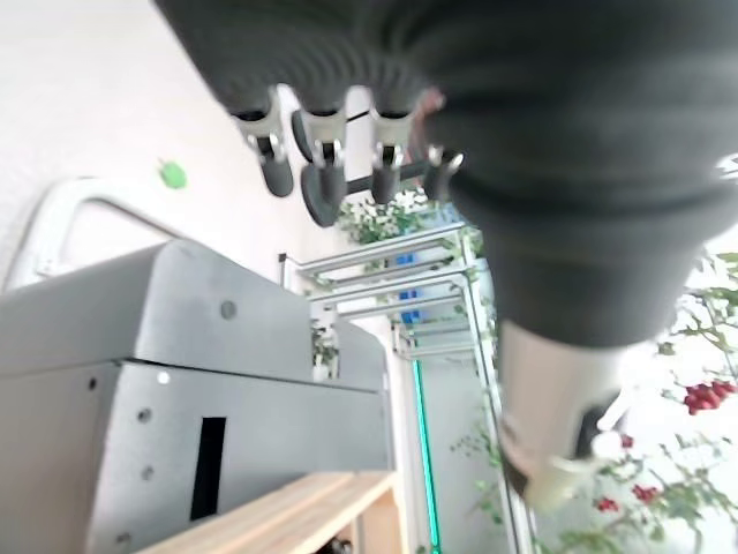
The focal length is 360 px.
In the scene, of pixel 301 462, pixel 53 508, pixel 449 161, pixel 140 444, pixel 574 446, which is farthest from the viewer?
pixel 301 462

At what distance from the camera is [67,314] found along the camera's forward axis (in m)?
0.358

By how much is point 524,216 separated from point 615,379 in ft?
0.132

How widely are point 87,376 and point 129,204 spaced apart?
0.662 meters

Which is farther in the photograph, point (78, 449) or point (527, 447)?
point (78, 449)

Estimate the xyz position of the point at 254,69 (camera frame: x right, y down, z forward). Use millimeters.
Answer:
(-27, -51, 80)

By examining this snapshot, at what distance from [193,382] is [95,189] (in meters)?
0.630

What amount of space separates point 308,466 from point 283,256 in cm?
100.0

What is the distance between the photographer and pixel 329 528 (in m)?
0.316

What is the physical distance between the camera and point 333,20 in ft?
0.205

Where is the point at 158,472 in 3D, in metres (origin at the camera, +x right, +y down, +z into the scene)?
(-0.195, 0.157, 0.326)

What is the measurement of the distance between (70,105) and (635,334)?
1088 mm

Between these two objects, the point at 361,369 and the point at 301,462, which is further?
the point at 361,369

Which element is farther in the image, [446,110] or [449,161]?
[449,161]

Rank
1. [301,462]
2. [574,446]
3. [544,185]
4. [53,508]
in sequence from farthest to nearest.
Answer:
[301,462]
[53,508]
[574,446]
[544,185]

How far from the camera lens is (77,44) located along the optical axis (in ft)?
2.685

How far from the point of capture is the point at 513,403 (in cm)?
9.1

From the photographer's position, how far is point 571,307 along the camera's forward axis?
6.9 cm

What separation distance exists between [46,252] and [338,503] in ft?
2.246

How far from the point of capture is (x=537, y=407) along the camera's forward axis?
0.282ft

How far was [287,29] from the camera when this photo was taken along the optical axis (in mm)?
66

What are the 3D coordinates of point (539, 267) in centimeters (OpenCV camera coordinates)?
(3.1, -0.6, 6.8)

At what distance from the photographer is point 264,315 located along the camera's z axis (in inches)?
20.21
